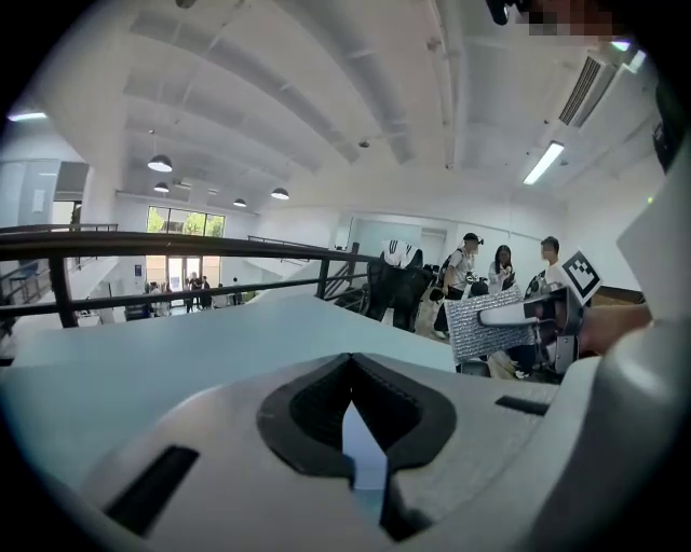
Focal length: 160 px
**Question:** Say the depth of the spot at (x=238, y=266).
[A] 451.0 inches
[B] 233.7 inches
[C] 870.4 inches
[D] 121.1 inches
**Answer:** B

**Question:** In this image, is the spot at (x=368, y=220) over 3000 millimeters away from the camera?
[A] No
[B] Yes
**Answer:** B

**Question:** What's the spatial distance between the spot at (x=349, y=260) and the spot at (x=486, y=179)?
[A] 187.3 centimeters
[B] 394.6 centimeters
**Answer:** B

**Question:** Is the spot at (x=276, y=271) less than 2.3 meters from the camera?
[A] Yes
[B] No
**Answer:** B

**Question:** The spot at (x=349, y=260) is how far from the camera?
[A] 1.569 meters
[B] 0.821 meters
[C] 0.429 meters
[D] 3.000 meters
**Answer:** A

